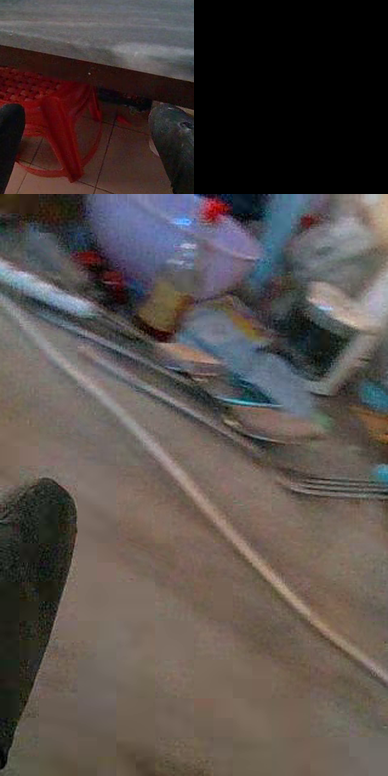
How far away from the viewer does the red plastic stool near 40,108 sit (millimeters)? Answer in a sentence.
Relative to the camera, the red plastic stool near 40,108 sits at a depth of 406 mm.

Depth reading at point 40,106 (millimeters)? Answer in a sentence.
From the viewpoint of this photo, point 40,106 is 406 mm away.

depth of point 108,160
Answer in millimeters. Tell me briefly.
The distance between the lens and point 108,160 is 804 mm.

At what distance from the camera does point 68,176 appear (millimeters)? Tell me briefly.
From the lens, point 68,176 is about 696 mm away.

